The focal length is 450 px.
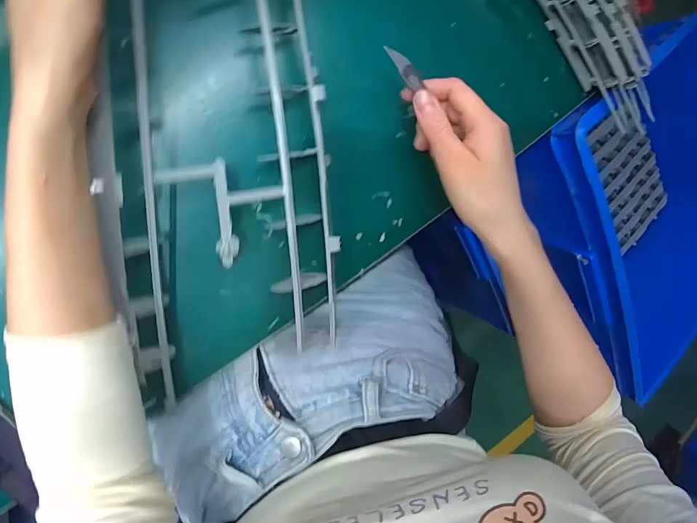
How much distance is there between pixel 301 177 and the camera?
1.085 ft

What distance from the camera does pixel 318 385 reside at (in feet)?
1.07

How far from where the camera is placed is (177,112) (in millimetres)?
299

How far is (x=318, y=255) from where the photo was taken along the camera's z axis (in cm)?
34.4

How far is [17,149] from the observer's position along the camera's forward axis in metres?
0.15

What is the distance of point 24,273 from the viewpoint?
0.547 feet

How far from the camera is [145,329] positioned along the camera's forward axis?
283mm

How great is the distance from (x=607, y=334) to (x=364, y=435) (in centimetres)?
39.2

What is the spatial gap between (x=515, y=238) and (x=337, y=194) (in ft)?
0.46

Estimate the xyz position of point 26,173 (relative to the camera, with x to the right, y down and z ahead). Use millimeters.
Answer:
(-141, -42, 157)

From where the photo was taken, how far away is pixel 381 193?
353 mm

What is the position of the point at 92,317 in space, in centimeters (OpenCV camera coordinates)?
(-12.7, 2.8, 19.4)

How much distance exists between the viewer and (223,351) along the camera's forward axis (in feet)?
1.10

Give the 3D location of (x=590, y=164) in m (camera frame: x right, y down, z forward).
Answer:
(0.252, -0.098, 0.398)
